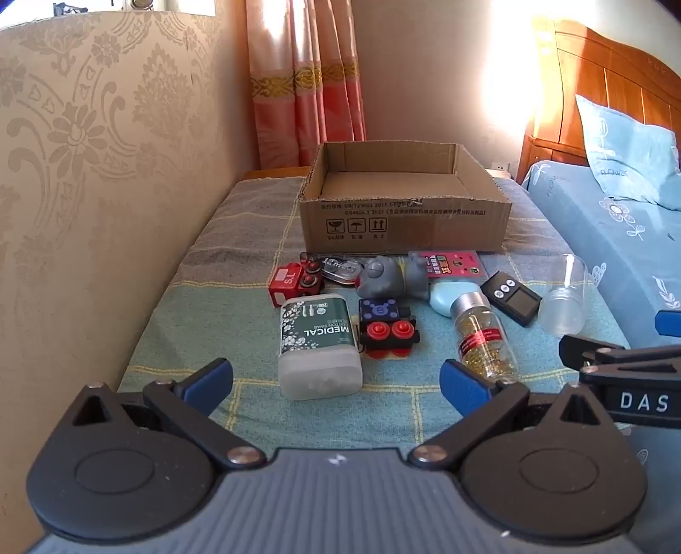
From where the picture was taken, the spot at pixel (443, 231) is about 0.36 m away.
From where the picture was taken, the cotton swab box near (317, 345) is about 0.24 m away.
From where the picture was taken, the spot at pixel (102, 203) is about 0.26 m away.
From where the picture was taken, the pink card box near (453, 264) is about 0.35 m away.
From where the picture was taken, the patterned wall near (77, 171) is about 0.21 m away.
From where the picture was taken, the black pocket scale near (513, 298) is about 0.31 m away.
